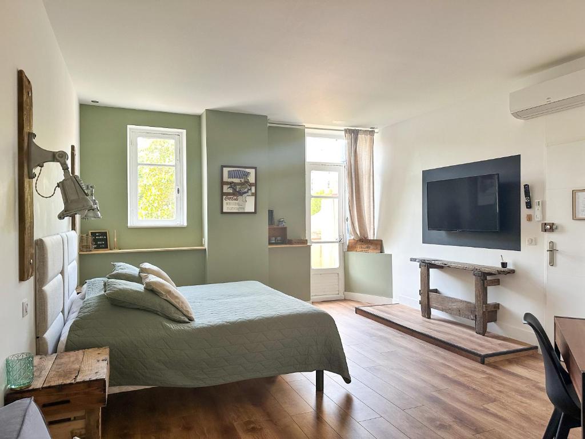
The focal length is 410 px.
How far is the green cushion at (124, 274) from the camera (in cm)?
347.5
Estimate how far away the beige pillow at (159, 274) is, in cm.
363.5
